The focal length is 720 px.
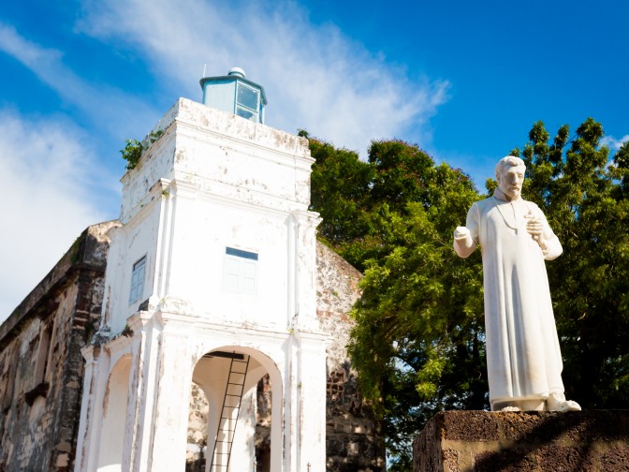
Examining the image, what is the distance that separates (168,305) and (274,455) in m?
2.70

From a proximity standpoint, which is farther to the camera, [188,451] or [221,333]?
[188,451]

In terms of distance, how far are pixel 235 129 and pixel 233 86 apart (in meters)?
1.62

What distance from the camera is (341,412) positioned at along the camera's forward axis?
14.0 meters

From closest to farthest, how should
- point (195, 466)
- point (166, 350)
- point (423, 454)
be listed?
point (423, 454) → point (166, 350) → point (195, 466)

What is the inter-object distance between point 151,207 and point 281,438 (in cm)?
412

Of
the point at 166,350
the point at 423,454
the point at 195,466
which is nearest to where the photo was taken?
the point at 423,454

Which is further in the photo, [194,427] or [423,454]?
[194,427]

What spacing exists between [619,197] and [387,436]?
7604 mm

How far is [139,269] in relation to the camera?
11.4m

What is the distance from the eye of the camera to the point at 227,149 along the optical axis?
11894 millimetres

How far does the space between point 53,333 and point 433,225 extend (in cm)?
750

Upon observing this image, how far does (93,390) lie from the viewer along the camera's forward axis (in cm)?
1149

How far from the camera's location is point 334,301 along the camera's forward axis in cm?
1477

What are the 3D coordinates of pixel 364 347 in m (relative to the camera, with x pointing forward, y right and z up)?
(12.51, 0.87, -1.94)

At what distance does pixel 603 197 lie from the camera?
1104 centimetres

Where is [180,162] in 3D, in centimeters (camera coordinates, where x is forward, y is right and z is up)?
(1139, -212, 116)

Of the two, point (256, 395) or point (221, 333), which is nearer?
point (221, 333)

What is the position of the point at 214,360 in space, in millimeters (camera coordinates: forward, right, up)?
(12395, -1716, -2134)

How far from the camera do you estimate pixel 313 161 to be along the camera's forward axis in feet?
42.0

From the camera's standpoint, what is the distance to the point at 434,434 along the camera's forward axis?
12.8ft

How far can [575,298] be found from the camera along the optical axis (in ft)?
35.3

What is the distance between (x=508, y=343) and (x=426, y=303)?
290 inches
